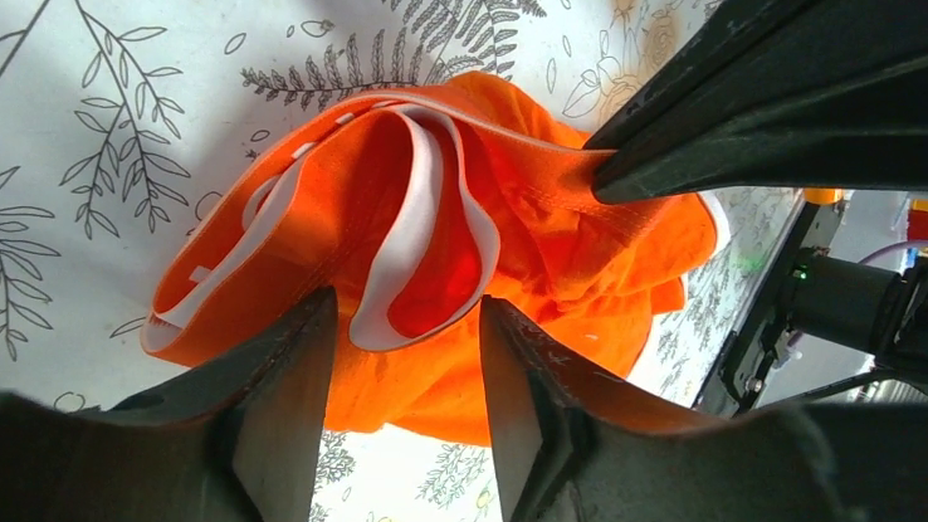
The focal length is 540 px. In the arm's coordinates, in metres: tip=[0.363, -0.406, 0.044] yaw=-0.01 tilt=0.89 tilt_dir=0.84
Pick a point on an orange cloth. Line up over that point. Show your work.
Orange cloth: pixel (586, 261)
Spot straight below the gripper: (409, 310)
Offset right in the image ≈ 0.040 m
Offset up in the image ≈ 0.013 m
Image right, in the arm's axes = (cos(yaw), sin(yaw)) = (cos(-0.01), sin(-0.01)) = (1.000, -0.010)
Image up, in the arm's axes = (-sin(yaw), cos(yaw)) = (0.010, 1.000)
Move = offset right × image right + offset up × image up = 0.040 × (1.000, -0.010) + 0.013 × (0.010, 1.000) = (0.040, 0.013) m
Goal = tip + move = (0.363, -0.406) + (0.040, 0.013) = (0.403, -0.393) m
Length of the move = √(0.040² + 0.013²) = 0.042 m
Lined up before moving (within 0.02 m)? 0.042 ≥ 0.02, so no
